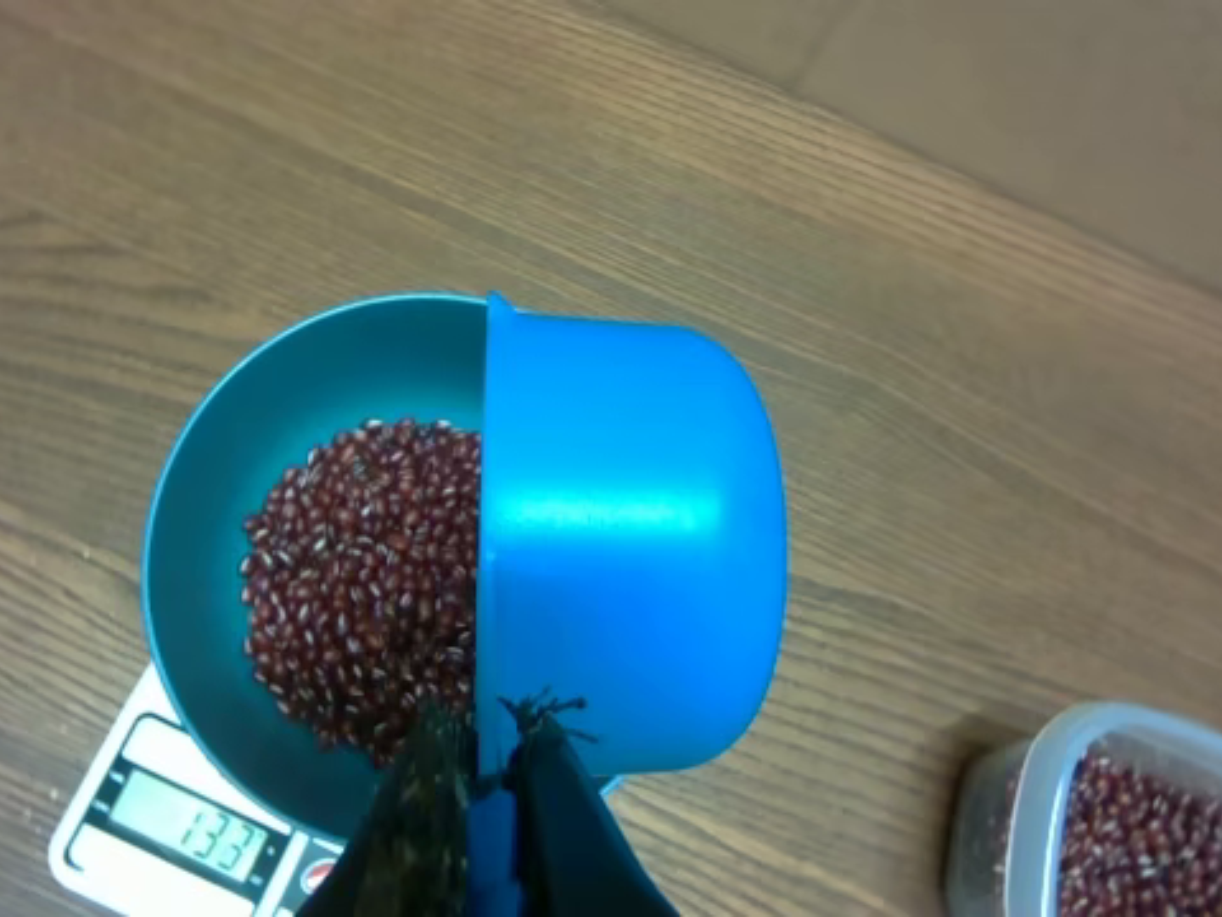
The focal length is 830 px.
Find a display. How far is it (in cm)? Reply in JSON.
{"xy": [156, 811], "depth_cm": 28.4}
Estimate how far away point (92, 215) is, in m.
0.37
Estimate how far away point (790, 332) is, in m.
0.41
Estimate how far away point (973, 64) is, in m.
0.40
